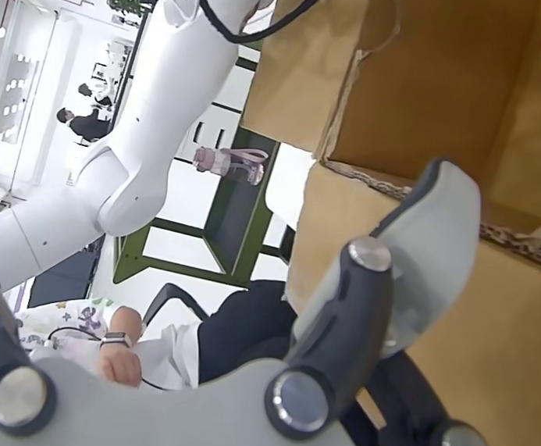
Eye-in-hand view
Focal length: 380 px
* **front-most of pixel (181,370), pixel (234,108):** pixel (181,370)
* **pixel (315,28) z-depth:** 0.32 m
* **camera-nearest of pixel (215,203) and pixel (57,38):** pixel (215,203)
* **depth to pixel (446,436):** 0.08 m
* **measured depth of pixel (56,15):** 5.68 m
